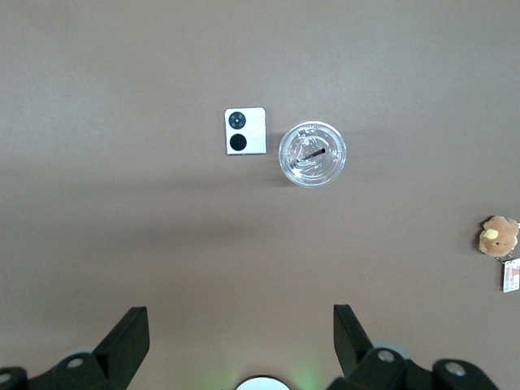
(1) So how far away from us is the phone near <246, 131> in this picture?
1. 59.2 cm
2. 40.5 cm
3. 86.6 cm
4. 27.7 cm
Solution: 1. 59.2 cm
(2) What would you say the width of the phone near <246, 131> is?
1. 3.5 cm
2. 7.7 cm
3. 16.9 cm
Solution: 2. 7.7 cm
